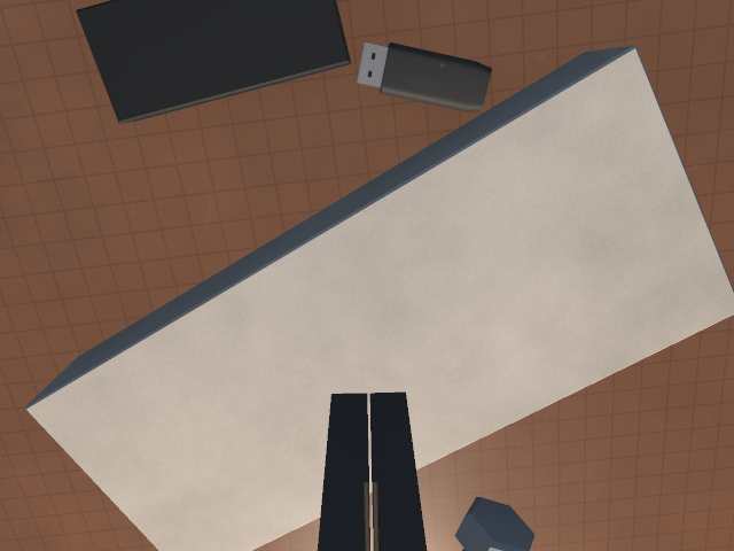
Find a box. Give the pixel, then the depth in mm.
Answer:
(407,300), 190 mm

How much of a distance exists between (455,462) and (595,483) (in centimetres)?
7.1

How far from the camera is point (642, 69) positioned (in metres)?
0.165

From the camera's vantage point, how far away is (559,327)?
0.194 m

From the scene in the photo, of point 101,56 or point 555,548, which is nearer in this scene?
point 101,56

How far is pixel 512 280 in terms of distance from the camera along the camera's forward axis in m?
0.188

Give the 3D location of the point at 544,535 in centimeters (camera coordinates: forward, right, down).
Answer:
(27.8, 9.1, 13.3)

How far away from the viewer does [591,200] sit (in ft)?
0.586

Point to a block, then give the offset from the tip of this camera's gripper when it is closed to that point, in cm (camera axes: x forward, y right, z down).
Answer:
(207,48), offset (3.2, -5.5, -11.9)

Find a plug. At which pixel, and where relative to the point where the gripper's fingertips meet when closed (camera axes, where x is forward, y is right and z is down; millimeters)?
(424,76), offset (46, 20, -115)

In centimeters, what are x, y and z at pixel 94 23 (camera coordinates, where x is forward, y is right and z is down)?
(18.1, -9.0, -8.4)

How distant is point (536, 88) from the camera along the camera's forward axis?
0.191m

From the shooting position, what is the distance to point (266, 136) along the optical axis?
0.212 m

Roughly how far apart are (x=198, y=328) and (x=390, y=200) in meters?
0.082

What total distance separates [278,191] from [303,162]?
0.051 feet

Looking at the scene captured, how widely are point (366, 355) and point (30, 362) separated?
6.24 inches

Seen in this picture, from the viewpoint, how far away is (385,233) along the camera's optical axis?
182 mm

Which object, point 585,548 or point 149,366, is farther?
point 585,548

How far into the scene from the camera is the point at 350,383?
0.201 meters
